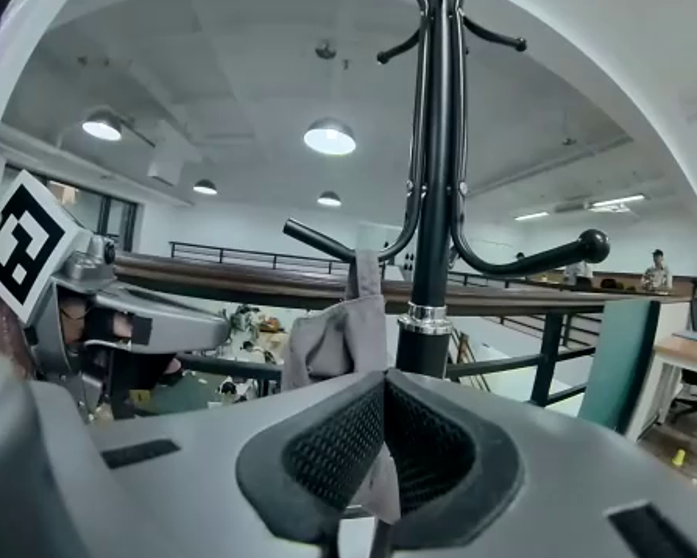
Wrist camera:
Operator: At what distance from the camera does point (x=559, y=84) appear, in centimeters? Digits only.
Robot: 158.5
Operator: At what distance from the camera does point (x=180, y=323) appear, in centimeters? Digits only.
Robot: 14.2
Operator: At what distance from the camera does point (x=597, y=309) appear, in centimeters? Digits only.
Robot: 64.3
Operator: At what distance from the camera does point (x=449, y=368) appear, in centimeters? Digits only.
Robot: 58.6
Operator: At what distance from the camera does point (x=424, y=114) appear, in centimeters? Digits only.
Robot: 19.0
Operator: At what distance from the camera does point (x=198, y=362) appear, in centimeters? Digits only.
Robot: 51.2
